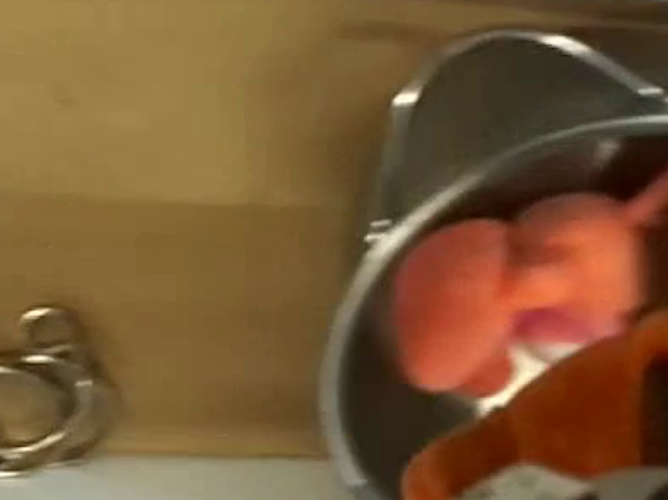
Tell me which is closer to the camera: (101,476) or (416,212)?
(416,212)

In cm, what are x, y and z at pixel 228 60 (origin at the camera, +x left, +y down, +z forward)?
(2.1, -3.9, 26.6)

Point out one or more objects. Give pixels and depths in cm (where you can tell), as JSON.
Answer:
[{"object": "pink toy", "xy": [448, 299], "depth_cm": 25.7}, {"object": "orange plush toy", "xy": [552, 412]}, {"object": "steel pot", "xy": [340, 384], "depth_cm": 24.2}]

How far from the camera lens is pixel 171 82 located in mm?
269

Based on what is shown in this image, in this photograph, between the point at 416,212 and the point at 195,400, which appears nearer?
the point at 416,212

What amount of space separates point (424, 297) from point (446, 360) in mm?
15

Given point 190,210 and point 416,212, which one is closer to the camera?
point 416,212

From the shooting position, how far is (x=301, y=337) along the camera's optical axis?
30.1 centimetres

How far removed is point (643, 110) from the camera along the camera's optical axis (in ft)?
0.706

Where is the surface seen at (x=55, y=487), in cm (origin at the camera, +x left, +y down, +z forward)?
(6.7, 5.8, 31.6)

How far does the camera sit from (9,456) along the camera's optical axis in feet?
1.029

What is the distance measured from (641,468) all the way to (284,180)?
0.136m

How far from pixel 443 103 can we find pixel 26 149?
95mm

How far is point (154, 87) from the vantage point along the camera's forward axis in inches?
10.62

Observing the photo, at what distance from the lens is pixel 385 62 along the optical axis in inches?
10.39

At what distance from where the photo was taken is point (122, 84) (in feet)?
0.885

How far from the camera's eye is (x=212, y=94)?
27.0 centimetres

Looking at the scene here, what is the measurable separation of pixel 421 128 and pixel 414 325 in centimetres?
4.4
